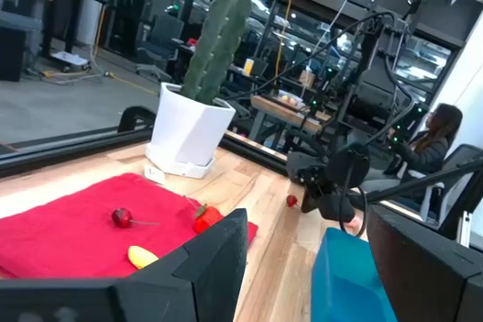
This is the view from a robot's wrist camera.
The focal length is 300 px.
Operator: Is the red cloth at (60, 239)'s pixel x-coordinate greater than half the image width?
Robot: No
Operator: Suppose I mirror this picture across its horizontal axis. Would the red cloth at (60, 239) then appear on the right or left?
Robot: Left
